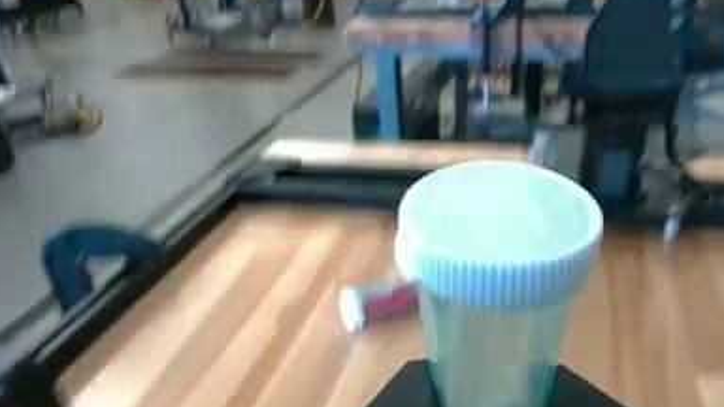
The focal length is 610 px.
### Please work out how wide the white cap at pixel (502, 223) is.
About 2.4 centimeters.

